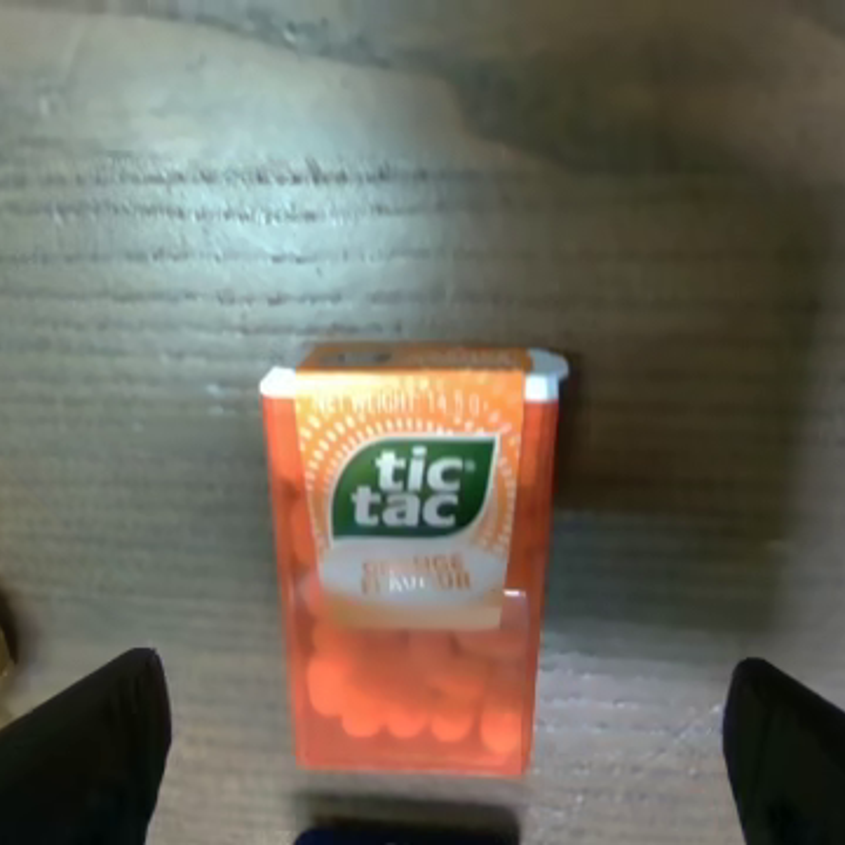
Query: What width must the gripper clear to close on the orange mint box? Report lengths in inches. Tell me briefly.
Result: Roughly 1.5 in.
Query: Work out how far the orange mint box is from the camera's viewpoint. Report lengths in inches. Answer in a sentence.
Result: It's roughly 3.8 in from the lens.
